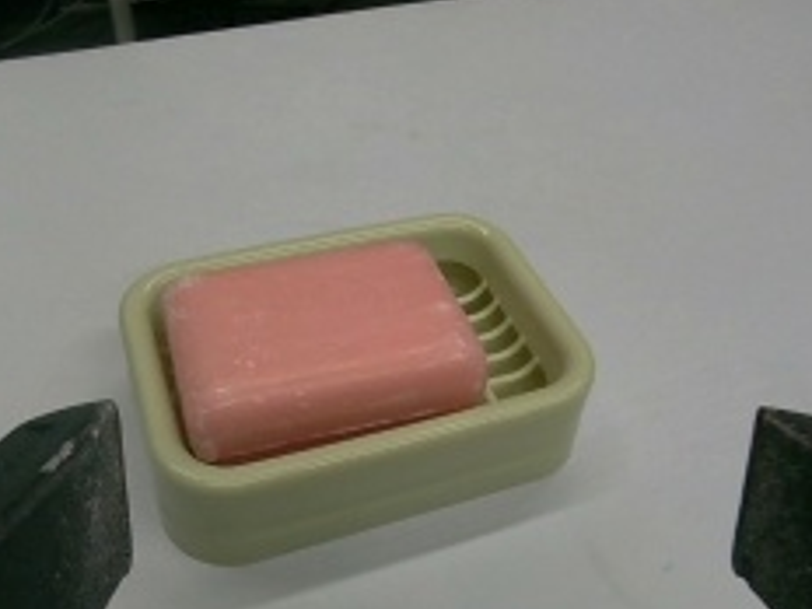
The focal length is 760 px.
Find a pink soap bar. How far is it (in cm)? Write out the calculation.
Location: (323, 341)
Endpoints: (177, 375), (466, 322)
Size in pixels = √((466 − 177)² + (375 − 322)²) = 294 px
True size ≈ 7.4 cm
Distance from the camera = focal length × true size / size in pixels = 760 × 7.4 / 294 = 19.1 cm
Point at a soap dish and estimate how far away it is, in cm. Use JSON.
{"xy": [246, 512], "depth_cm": 18.3}
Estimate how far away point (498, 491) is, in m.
0.216
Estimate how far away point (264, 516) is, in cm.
18.6
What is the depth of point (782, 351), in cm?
25.9
